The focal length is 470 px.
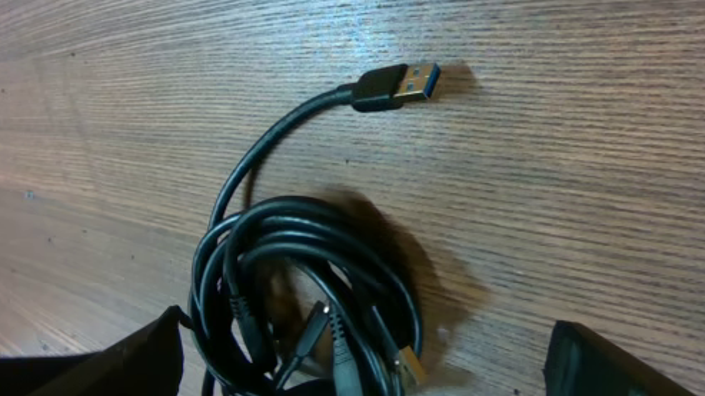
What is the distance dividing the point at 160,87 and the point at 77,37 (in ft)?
0.256

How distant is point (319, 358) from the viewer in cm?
22.3

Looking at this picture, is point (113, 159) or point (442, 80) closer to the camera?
point (442, 80)

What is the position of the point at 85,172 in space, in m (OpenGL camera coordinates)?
(-0.176, 0.017, -0.311)

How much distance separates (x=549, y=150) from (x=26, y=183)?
397mm

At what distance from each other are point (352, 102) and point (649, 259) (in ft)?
0.340

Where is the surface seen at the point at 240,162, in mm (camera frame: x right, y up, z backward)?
(-50, 16, -212)

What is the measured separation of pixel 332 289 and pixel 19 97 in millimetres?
301

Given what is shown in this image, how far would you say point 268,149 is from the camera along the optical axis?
0.667 ft

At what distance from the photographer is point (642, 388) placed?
0.066 meters

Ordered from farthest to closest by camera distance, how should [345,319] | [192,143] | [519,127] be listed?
[192,143] > [345,319] > [519,127]

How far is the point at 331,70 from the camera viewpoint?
173mm

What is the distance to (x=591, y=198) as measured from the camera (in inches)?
5.25

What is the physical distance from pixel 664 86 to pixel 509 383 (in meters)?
0.114

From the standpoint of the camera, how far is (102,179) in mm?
300

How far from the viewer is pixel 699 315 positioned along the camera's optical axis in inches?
4.97

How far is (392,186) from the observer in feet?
0.568

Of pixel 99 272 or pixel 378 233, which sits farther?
pixel 99 272

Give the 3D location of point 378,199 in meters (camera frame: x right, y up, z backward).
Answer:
(0.010, 0.000, -0.179)

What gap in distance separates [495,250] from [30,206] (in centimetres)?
38.2

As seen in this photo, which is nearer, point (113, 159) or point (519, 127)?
point (519, 127)

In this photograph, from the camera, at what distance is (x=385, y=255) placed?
0.175m

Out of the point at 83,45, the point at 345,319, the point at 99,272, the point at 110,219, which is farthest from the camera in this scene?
the point at 99,272
